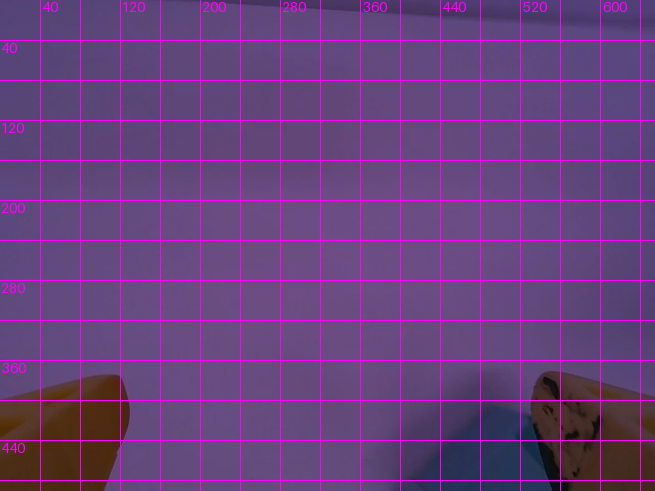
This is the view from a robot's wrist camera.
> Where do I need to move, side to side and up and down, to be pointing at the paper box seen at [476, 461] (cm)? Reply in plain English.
That's 10.9 cm right and 20.0 cm down.
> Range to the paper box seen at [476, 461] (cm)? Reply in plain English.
It's roughly 29.3 cm from the lens.
